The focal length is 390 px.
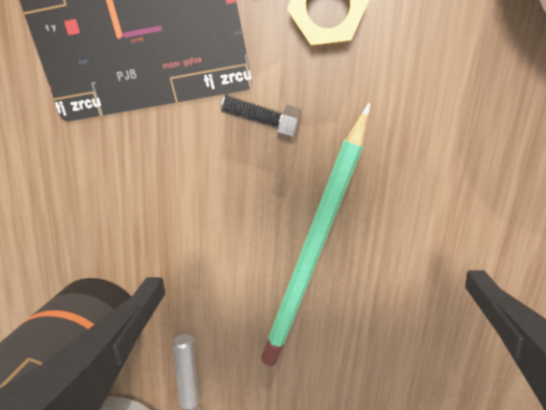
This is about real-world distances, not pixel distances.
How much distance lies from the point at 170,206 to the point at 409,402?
0.163 metres

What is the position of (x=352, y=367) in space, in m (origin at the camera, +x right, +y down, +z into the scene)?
(0.042, 0.086, 0.206)

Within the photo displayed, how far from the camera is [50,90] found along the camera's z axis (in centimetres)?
17.5

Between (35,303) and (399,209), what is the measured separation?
0.191 metres

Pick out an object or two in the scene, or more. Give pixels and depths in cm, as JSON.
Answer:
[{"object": "bolt", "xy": [264, 115], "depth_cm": 16.1}, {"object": "card", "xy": [135, 42], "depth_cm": 16.5}, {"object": "nut", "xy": [332, 35], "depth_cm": 14.4}, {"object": "pencil", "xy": [316, 239], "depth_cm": 17.6}, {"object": "bottle", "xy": [26, 346], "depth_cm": 15.5}]

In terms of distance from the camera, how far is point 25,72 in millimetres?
175

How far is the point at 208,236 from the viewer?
0.190 m

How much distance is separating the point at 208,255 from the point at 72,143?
0.079 meters

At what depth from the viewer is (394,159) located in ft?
0.555

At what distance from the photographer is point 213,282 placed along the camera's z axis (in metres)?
0.198

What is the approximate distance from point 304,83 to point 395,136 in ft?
0.146

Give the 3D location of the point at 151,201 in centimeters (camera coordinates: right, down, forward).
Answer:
(-5.6, -0.1, 18.8)

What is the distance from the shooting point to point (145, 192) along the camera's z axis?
0.187m

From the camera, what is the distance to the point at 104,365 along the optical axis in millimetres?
101

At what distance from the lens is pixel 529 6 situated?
145 millimetres
